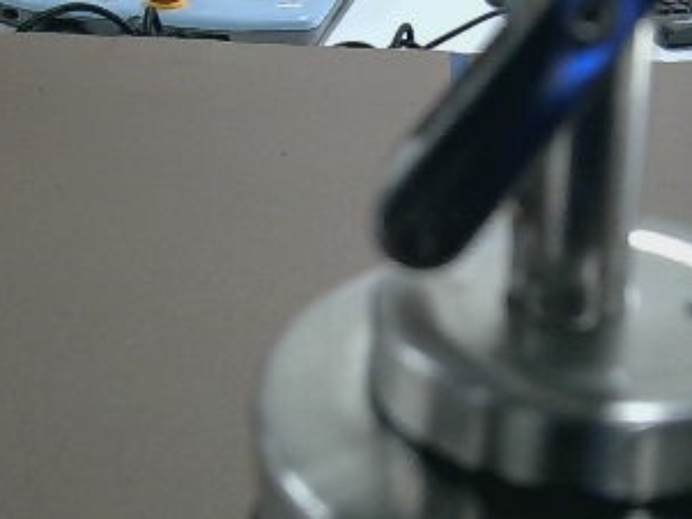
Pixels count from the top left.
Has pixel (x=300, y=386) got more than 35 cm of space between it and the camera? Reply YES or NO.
NO
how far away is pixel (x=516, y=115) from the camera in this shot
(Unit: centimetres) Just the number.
13.6
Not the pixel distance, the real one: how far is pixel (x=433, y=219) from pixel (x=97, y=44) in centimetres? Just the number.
50.0
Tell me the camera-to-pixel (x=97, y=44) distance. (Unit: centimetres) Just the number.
60.5
